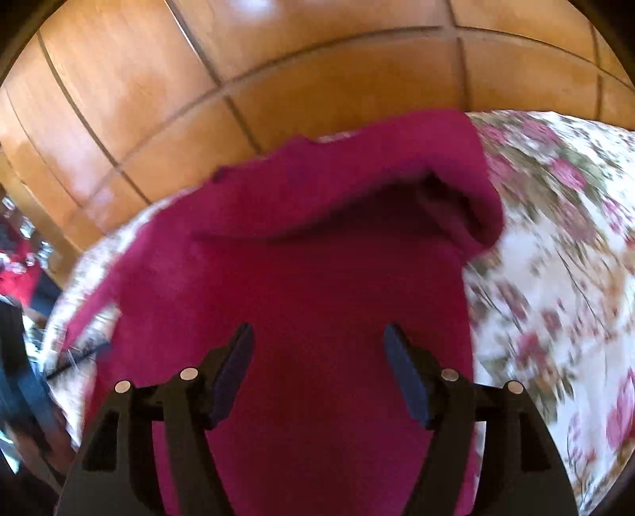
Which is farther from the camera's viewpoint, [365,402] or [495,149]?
[495,149]

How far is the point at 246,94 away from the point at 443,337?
0.435 meters

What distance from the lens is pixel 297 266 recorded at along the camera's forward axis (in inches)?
6.42

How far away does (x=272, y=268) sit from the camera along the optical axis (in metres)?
0.170

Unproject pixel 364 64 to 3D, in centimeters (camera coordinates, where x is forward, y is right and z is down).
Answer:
(27.3, 7.7, -30.8)

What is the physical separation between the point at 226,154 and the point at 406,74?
36.5 centimetres

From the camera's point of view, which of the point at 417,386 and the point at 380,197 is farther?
the point at 380,197

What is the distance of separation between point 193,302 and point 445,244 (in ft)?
0.639

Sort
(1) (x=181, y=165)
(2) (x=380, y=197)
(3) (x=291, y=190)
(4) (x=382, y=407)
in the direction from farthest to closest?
(1) (x=181, y=165)
(3) (x=291, y=190)
(2) (x=380, y=197)
(4) (x=382, y=407)

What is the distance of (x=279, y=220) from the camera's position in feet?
0.621

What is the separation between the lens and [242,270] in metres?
0.178

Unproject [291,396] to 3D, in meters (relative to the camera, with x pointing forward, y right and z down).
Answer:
(0.114, -0.012, 0.068)

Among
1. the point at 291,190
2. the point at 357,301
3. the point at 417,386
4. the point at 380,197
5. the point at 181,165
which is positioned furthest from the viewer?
the point at 181,165

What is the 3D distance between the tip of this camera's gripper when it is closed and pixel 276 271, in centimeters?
5.6

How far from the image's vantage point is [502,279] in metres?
0.126

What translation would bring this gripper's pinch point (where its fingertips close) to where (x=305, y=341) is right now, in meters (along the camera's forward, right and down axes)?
(0.001, -0.006, 0.006)

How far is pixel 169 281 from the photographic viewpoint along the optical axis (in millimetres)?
211

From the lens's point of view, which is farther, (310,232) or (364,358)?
(310,232)

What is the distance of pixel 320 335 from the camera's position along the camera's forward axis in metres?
0.130

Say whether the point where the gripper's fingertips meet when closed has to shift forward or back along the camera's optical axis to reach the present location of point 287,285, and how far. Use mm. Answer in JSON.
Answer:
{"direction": "forward", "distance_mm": 28}

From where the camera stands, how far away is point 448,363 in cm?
10.2

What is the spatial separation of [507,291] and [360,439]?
124mm

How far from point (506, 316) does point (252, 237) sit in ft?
0.641

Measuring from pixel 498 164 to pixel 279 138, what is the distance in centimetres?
35.7

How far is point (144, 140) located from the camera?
0.389 meters

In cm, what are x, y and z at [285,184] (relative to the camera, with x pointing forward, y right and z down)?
(21.1, -2.6, -7.3)

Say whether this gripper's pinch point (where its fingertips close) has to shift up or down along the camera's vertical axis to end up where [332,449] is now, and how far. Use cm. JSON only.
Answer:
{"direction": "down", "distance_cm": 5.2}
